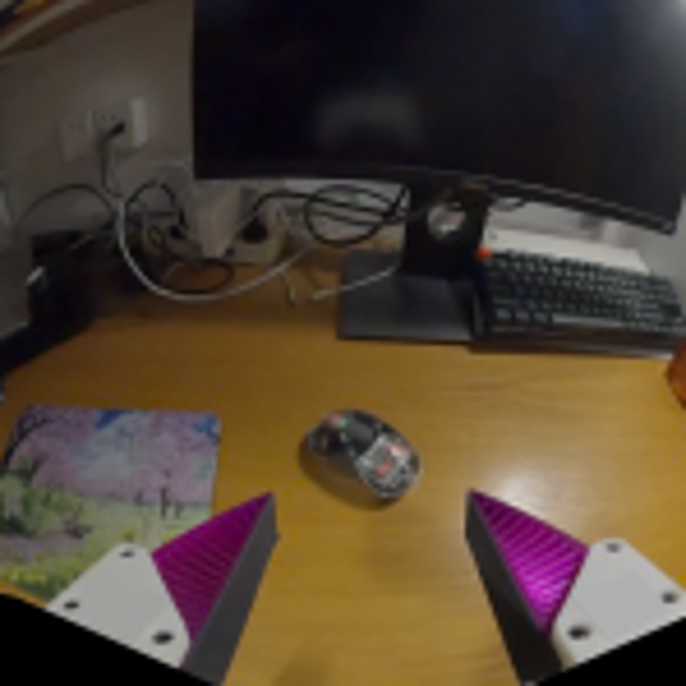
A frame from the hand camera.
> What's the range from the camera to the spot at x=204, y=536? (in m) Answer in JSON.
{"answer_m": 0.119}
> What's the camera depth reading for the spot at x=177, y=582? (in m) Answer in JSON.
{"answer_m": 0.090}
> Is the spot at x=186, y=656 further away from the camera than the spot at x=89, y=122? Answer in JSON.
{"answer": false}
